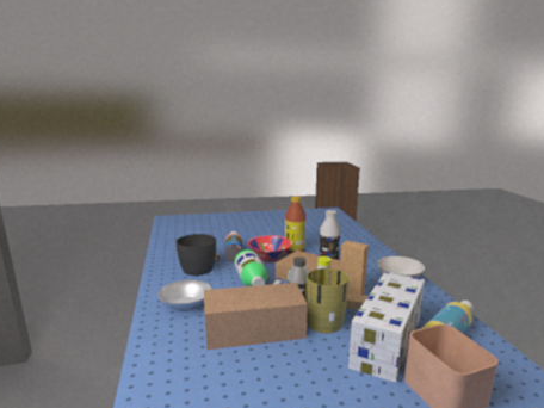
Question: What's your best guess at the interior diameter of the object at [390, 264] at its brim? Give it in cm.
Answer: ~12.2 cm

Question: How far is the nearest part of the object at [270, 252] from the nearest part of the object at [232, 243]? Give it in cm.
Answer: ~2.4 cm

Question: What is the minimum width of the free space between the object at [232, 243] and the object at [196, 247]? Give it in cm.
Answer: ~3.5 cm

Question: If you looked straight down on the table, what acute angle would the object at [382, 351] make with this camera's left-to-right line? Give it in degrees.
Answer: ~61 degrees

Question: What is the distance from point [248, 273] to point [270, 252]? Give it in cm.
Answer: ~15.4 cm

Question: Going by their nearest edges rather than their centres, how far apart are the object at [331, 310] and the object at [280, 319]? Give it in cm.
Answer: ~1.1 cm

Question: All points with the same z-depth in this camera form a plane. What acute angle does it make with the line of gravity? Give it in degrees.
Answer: ~15 degrees

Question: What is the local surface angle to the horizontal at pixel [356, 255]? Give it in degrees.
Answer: ~90 degrees

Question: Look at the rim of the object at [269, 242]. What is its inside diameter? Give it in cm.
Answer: ~12.5 cm

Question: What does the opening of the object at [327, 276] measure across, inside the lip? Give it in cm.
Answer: ~8.7 cm

